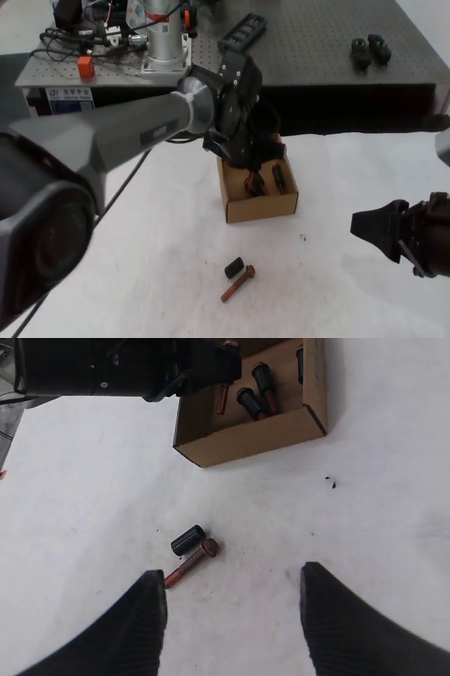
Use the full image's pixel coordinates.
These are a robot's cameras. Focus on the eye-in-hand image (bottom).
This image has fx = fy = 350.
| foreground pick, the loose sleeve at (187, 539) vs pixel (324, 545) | pixel (324, 545) |
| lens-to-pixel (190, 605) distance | 33 cm |
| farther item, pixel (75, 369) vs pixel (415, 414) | pixel (415, 414) |
